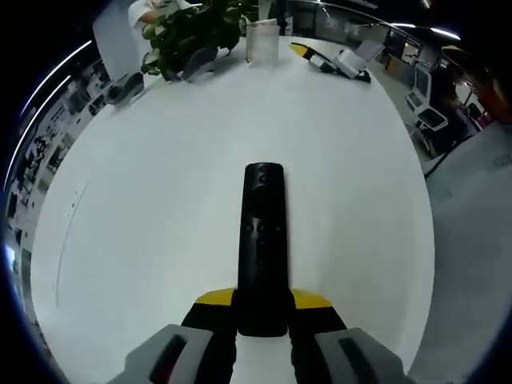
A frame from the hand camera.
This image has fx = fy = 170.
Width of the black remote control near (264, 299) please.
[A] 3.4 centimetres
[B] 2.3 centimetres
A
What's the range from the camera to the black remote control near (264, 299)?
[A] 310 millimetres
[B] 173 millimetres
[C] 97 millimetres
C
